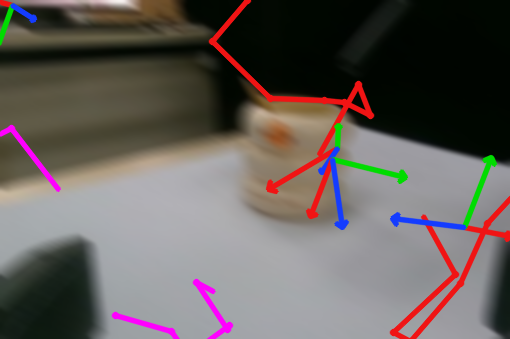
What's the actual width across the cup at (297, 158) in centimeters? 9.3 cm
